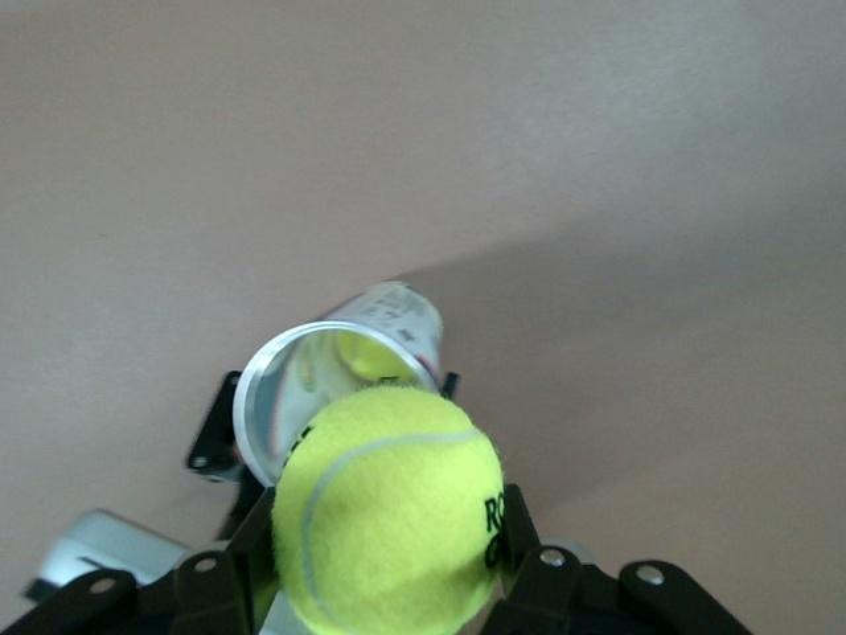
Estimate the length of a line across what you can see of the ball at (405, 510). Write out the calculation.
True size: about 6.2 cm
Endpoints: (272, 510), (502, 510)
Size in the image = 502 - 272 = 230 px
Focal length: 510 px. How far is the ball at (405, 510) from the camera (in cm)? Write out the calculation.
Distance = focal length * true size / size in the image = 510 * 6.2 / 230 = 13.7 cm
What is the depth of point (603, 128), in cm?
36.4
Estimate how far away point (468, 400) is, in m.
0.399
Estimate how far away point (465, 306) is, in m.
0.388
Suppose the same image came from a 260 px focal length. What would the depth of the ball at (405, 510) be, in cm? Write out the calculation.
Distance = focal length * true size / size in the image = 260 * 6.2 / 230 = 7.0 cm
